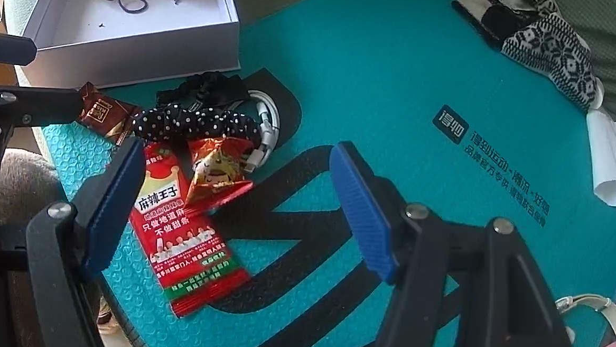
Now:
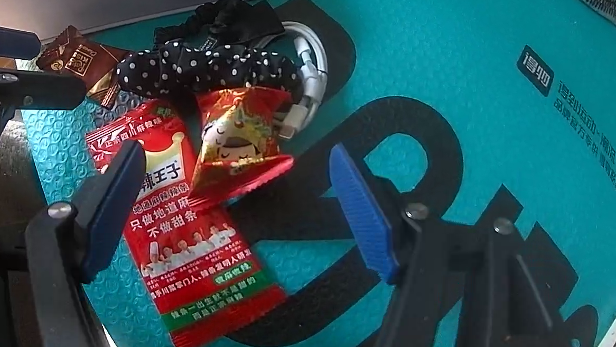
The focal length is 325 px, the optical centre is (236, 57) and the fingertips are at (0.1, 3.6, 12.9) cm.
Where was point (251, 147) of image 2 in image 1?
[226, 176]
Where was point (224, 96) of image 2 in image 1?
[208, 142]
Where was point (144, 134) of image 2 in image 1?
[150, 166]
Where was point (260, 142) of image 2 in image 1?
[232, 173]
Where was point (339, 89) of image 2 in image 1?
[287, 140]
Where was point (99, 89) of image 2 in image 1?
[114, 133]
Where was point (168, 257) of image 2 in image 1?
[170, 248]
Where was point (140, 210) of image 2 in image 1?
[149, 217]
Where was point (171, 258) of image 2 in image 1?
[172, 249]
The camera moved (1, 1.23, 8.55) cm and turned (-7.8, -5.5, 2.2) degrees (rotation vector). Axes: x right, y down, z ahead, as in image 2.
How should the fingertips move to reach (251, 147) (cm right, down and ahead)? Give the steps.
In image 1: (226, 176)
Lens distortion: too large to triangulate
Depth by eye ≈ 14.9 cm
Right of the camera = (x - centre x) * depth / focal length = (251 - 236) * 14.9 / 325 = 0.7 cm
Down from the camera = (y - centre y) * depth / focal length = (147 - 57) * 14.9 / 325 = 4.1 cm
Offset = (right, down, depth) - fingertips = (0.7, 4.1, 14.9) - (0.1, 3.6, 12.9) = (0.6, 0.5, 2.0) cm
Between the fingers? no
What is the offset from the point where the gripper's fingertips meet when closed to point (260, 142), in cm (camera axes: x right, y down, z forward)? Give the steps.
In image 1: (232, 173)
Lens distortion: too large to triangulate
Depth by eye ≈ 15.2 cm
Right of the camera = (x - centre x) * depth / focal length = (260 - 236) * 15.2 / 325 = 1.1 cm
Down from the camera = (y - centre y) * depth / focal length = (142 - 57) * 15.2 / 325 = 4.0 cm
Offset = (right, down, depth) - fingertips = (1.1, 4.0, 15.2) - (0.1, 3.6, 12.9) = (1.0, 0.4, 2.3) cm
Between the fingers? no
